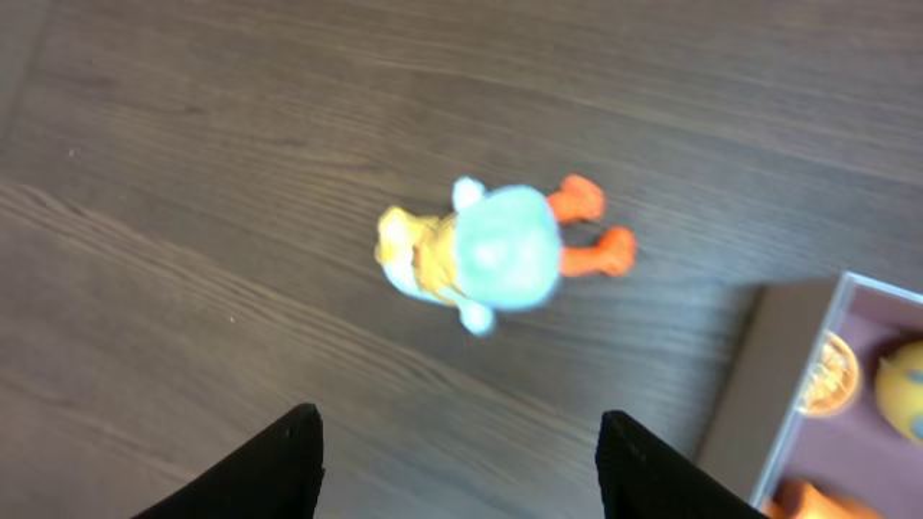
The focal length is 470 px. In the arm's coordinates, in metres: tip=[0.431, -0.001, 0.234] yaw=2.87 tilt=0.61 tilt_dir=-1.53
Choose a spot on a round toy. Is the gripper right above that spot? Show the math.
Round toy: at (899, 381)
Where the gripper would land: (531, 349)
Error right in the picture ≈ 0.200 m
Error up in the picture ≈ -0.010 m
Picture right, in the arm's axes = (cos(yaw), sin(yaw)) = (cos(2.87), sin(2.87)) = (-0.963, 0.268)
Picture up, in the arm's axes = (-sin(yaw), cos(yaw)) = (-0.268, -0.963)
Move = error right × picture right + error up × picture up = 0.200 × (-0.963, 0.268) + (-0.010) × (-0.268, -0.963) = (-0.190, 0.063) m
Goal = tip + move = (0.431, -0.001) + (-0.190, 0.063) = (0.241, 0.062) m
Length of the move = √((-0.190)² + 0.063²) = 0.200 m
Lined up (within 0.02 m)? 0.200 ≥ 0.02, so no
